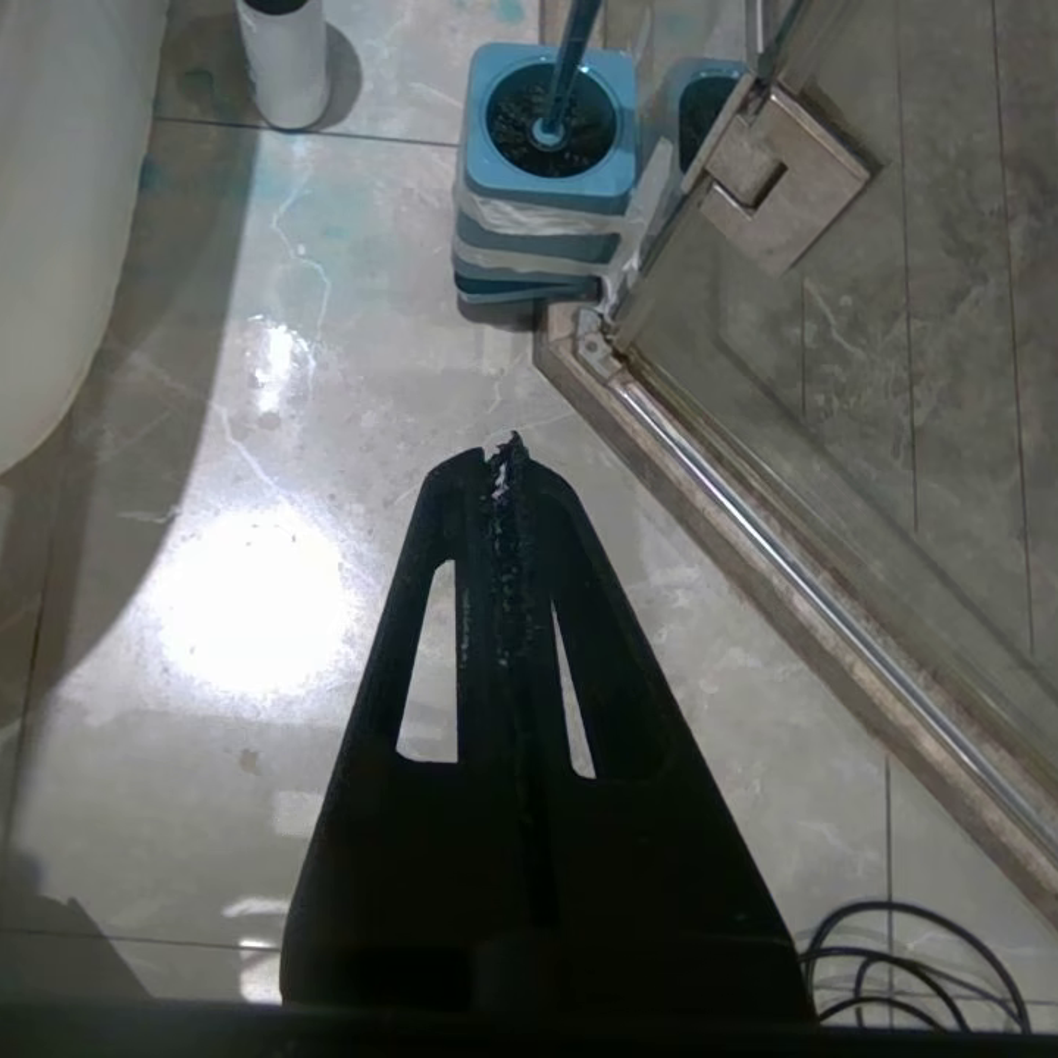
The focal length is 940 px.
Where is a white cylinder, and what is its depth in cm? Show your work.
Position in the image: (282, 68)
Opposite edges: (249, 65), (327, 63)
Span in pixels = √((327 − 249)² + (65 − 63)²) = 78 px
Physical span ≈ 5.5 cm
Depth = focal length × physical span ÷ span in pixels = 940 × 5.5 ÷ 78 = 66.3 cm
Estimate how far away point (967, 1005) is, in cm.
55.2
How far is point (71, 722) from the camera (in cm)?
61.6
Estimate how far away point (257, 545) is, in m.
0.643
